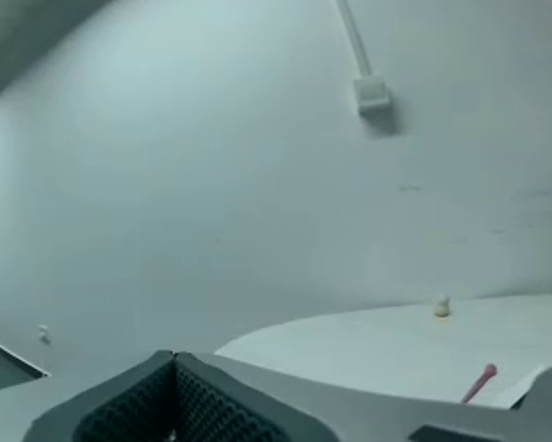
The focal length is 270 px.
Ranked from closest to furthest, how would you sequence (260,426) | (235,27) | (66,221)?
(260,426) < (235,27) < (66,221)

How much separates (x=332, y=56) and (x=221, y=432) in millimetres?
924

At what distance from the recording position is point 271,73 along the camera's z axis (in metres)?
0.825

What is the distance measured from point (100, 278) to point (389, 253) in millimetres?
1112

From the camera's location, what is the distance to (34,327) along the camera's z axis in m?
1.164

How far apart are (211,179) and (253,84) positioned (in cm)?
33.9

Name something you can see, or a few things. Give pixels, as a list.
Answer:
- pink stick [479,384]

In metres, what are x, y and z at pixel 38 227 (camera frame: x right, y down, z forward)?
(-1.289, 0.037, 1.103)

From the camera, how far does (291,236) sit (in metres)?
0.842

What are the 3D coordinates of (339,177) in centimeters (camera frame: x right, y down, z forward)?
(18.1, -12.2, 80.7)

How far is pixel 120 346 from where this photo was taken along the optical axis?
100.5 centimetres

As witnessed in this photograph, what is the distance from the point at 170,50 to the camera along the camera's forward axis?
0.886 meters

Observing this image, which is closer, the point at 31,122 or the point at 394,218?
the point at 394,218

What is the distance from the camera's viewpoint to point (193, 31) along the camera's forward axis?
863 millimetres

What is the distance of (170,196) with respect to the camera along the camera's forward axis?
91.9 centimetres

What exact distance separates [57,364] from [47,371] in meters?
0.197

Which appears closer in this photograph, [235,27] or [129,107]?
[235,27]

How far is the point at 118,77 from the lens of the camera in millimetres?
942
